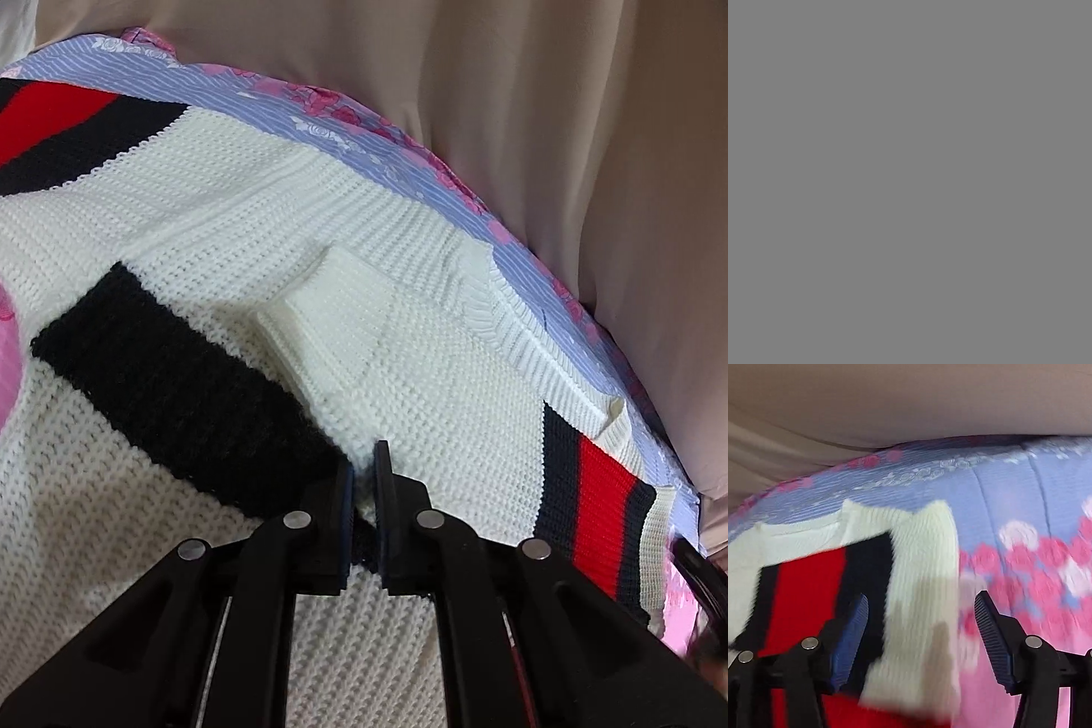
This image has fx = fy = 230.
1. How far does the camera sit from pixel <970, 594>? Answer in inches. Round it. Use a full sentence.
The distance between the camera and pixel <970, 594> comes out to 7 in.
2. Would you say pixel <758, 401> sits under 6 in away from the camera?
No.
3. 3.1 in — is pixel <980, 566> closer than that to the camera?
No.
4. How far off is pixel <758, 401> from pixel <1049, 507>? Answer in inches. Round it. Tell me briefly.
distance from pixel <1049, 507> to pixel <758, 401> is roughly 18 in
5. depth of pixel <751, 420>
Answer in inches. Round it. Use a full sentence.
From where the picture was taken, pixel <751, 420> is about 12 in away.
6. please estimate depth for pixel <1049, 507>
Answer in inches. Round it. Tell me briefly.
Pixel <1049, 507> is at a depth of 8 in.
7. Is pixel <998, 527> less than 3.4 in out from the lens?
No.
